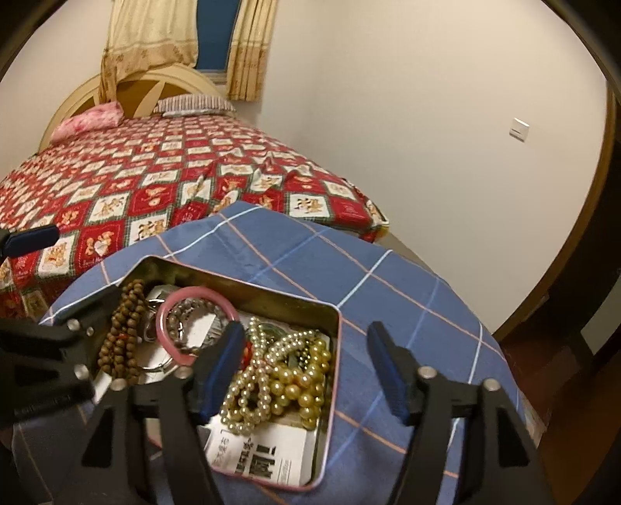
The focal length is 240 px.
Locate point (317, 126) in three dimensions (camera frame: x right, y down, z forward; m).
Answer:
(0.132, -1.224, 1.838)

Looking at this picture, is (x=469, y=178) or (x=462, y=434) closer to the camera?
(x=462, y=434)

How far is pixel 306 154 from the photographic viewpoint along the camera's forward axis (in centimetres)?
207.9

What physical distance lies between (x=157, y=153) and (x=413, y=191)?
4.248ft

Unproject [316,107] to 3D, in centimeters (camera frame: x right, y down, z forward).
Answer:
(12.6, -139.7, 177.3)

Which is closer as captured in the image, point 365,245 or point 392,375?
point 392,375

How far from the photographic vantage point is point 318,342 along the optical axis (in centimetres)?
20.1

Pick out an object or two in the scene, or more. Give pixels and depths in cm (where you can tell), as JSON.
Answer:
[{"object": "red patterned quilt", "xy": [155, 186], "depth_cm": 38.0}, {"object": "open metal tin", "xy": [232, 278]}, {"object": "pink bangle", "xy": [195, 293]}, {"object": "small round table", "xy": [408, 295], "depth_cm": 29.3}]

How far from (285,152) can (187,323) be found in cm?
73.8

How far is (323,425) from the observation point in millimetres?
135

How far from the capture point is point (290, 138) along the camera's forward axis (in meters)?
2.250

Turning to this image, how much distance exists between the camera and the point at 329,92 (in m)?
1.591

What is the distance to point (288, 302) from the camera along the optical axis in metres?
0.207

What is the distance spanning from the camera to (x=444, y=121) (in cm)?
92.7

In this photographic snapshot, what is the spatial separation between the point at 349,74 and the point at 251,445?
79.88 inches

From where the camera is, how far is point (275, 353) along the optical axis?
0.166m

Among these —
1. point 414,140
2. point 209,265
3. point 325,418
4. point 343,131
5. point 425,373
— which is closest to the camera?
point 425,373

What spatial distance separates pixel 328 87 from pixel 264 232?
1.934m
